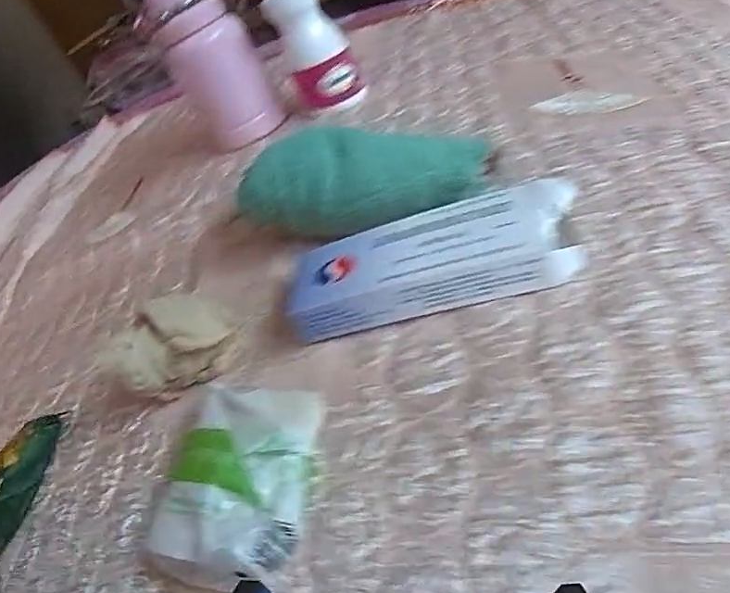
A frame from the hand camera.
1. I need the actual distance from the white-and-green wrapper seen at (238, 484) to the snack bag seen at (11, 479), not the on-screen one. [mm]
Estimated: 163 millimeters.
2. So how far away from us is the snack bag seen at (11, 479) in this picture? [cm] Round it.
Around 25 centimeters.
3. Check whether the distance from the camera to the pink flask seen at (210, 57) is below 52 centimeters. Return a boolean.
True
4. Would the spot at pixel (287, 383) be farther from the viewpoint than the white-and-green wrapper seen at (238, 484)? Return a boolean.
True
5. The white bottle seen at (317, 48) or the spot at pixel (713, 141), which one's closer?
That's the spot at pixel (713, 141).
